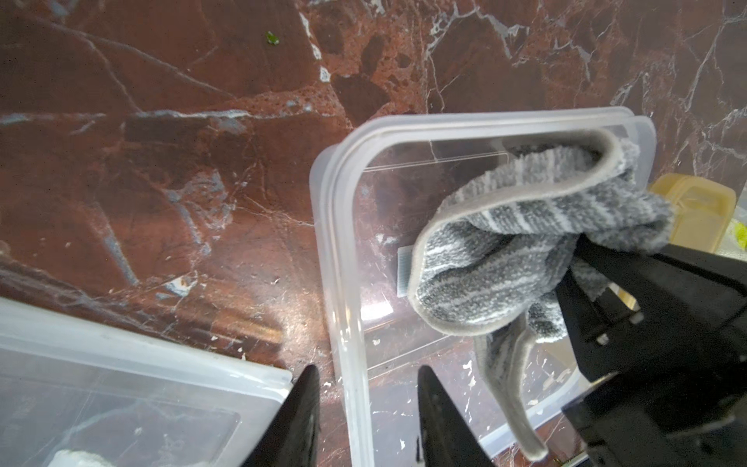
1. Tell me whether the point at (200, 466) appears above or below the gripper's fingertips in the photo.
The point at (200, 466) appears below the gripper's fingertips in the photo.
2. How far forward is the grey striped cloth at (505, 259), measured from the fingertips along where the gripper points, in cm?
About 5.0 cm along the axis.
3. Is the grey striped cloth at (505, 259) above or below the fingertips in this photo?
The grey striped cloth at (505, 259) appears above the fingertips in the photo.
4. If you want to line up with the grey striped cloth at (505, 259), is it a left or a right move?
right
